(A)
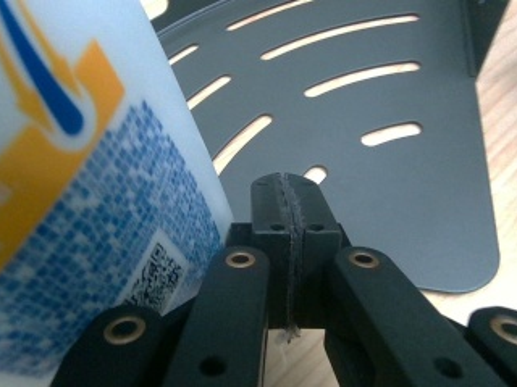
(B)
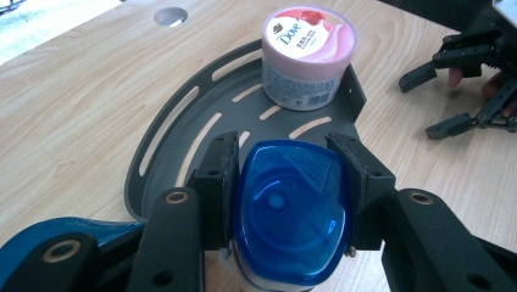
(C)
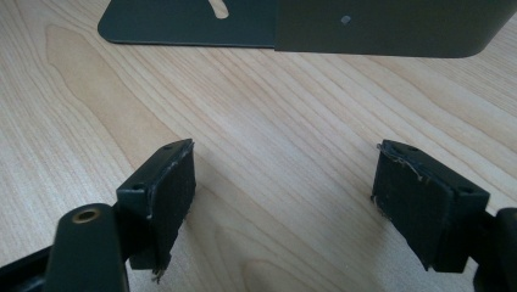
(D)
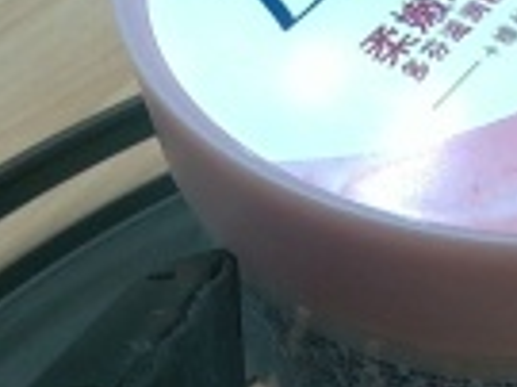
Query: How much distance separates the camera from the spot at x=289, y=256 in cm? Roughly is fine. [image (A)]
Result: Somewhere near 8 cm.
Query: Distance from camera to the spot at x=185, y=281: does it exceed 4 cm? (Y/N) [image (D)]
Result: Y
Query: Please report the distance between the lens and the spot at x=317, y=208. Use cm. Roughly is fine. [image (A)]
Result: 8 cm or so.
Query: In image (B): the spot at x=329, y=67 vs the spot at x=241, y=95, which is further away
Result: The spot at x=241, y=95, by depth.
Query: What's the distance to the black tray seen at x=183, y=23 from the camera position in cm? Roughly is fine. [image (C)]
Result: 15 cm from the camera.
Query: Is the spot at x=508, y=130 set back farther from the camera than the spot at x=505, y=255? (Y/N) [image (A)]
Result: Y
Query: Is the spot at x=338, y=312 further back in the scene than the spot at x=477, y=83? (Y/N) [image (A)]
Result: N
